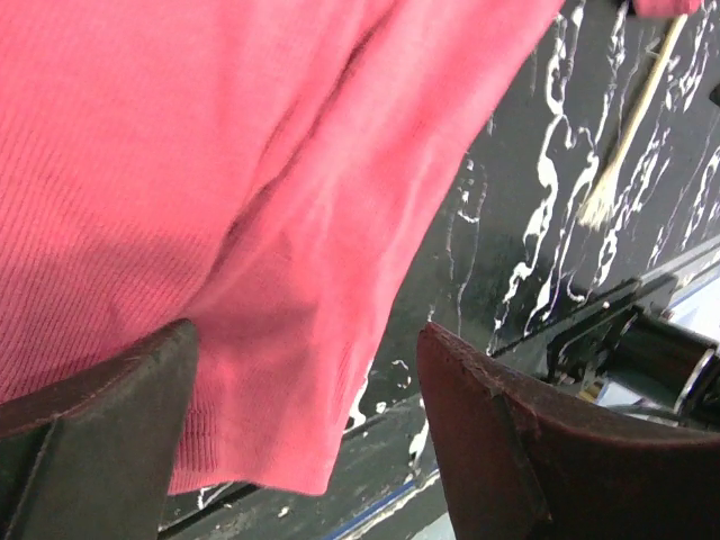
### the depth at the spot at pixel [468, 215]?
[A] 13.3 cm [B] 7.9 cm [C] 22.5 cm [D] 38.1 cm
[C]

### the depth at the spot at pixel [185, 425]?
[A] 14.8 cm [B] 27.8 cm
[A]

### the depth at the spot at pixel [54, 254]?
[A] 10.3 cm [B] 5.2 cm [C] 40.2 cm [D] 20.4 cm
[A]

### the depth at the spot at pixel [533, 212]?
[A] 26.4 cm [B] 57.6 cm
[A]

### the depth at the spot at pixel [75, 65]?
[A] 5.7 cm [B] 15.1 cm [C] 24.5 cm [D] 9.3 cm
[D]

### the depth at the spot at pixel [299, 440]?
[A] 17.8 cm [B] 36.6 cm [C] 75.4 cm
[A]

